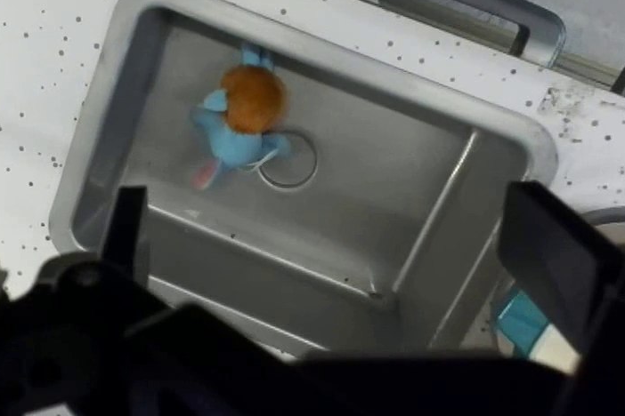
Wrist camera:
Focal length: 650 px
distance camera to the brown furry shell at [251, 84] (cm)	42.3
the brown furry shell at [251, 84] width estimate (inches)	1.5
